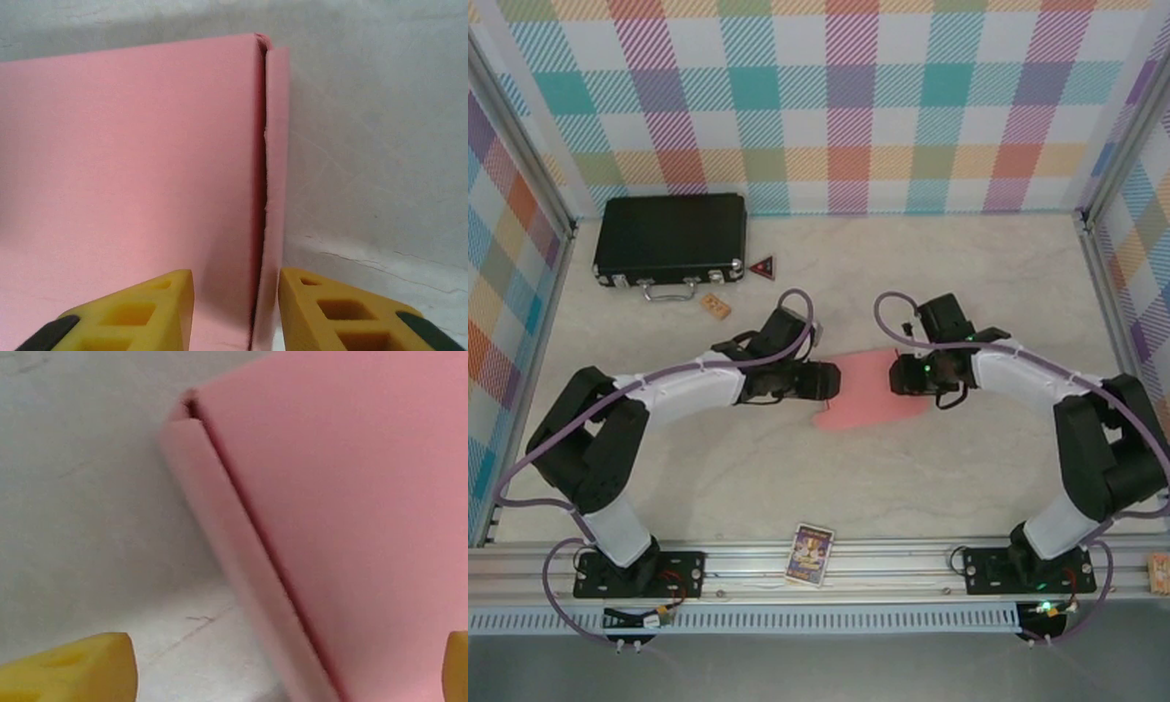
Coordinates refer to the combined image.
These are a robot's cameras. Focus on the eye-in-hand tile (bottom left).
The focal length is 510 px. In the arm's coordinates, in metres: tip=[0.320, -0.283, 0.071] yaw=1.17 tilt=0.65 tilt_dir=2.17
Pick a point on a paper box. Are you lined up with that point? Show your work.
Paper box: at (460, 493)
Going straight down, the gripper lands at: (218, 610)
Offset right in the picture ≈ 0.054 m
Offset up in the picture ≈ 0.031 m
Picture right, in the arm's axes = (cos(yaw), sin(yaw)) = (cos(1.17), sin(1.17)) = (0.390, 0.921)
Picture up, in the arm's axes = (-sin(yaw), cos(yaw)) = (-0.921, 0.390)
Move = offset right × picture right + offset up × picture up = 0.054 × (0.390, 0.921) + 0.031 × (-0.921, 0.390) = (-0.007, 0.062) m
New position = tip + move = (0.320, -0.283) + (-0.007, 0.062) = (0.313, -0.221) m
Distance to move = √((-0.007)² + 0.062²) = 0.062 m
Lined up (within 0.02 m)? 0.062 ≥ 0.02, so no
